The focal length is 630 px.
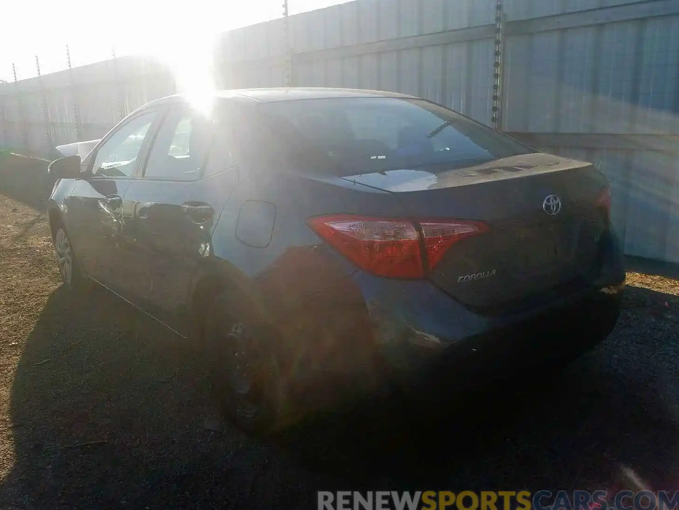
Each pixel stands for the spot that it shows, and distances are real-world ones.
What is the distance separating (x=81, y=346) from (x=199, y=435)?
1.63 m

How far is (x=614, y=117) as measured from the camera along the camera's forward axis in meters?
5.89

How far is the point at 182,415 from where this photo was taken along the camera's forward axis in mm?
3349

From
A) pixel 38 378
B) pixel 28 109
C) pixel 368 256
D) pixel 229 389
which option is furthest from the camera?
pixel 28 109

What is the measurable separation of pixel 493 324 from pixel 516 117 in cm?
468

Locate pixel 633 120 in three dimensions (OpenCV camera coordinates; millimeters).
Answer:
(2668, -1213, 5765)

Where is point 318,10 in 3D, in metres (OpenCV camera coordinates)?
(-0.29, -3.26, 8.40)

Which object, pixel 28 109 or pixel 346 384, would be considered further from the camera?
pixel 28 109

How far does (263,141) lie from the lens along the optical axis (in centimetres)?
300

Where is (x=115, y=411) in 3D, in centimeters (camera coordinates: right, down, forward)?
(-122, 85, 341)

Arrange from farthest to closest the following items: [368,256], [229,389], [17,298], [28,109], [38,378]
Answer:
[28,109] > [17,298] > [38,378] > [229,389] > [368,256]

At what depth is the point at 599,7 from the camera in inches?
225

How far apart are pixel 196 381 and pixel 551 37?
4.73m

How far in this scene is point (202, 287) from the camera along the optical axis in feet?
10.3

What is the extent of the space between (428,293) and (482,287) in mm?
248

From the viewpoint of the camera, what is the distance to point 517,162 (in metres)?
2.98

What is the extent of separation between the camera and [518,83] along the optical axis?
256 inches

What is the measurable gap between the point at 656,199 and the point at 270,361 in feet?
14.7

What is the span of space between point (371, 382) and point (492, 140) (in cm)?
167

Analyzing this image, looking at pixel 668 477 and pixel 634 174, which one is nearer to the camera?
pixel 668 477

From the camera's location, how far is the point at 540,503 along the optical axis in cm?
255

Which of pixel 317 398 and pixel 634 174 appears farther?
pixel 634 174

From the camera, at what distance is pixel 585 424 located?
3.10 meters
